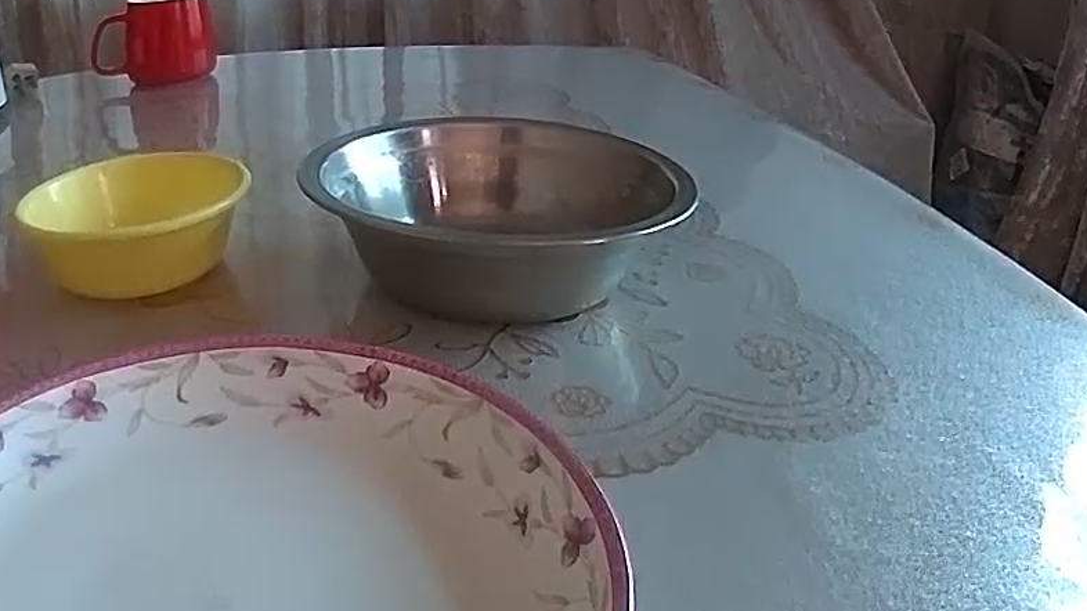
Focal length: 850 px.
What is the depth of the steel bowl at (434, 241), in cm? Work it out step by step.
Real size: about 13.4 cm
Opposite edges: (342, 220), (685, 220)
Size in the image = 685 - 342 = 343 px
Distance from the camera = focal length * real size / size in the image = 850 * 13.4 / 343 = 33.2 cm
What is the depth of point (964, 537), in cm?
24.6
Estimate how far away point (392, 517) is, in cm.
24.6
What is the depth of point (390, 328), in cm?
35.2
